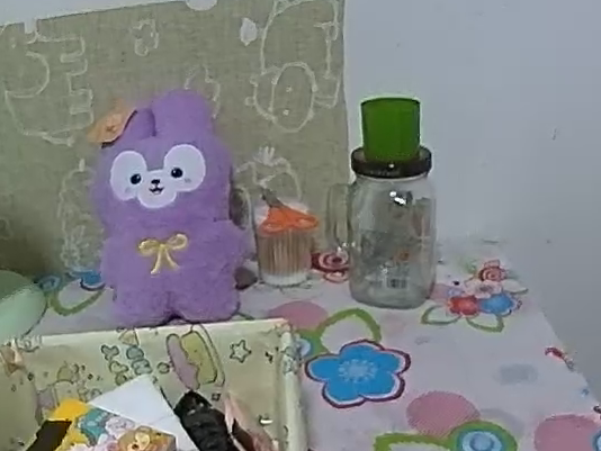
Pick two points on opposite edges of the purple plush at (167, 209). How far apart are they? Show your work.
Actual size ≈ 12.3 cm
Endpoints: (100, 218), (228, 201)
Size in the image = √((228 - 100)² + (218 - 201)²) = 129 px
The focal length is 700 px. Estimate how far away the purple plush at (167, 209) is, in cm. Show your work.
Depth = focal length · actual size / size in the image = 700 · 12.3 / 129 = 66.7 cm
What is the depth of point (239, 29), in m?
0.658
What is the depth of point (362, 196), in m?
0.613
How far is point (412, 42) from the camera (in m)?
0.673
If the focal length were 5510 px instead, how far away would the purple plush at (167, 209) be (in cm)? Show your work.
Depth = focal length · actual size / size in the image = 5510 · 12.3 / 129 = 525.4 cm
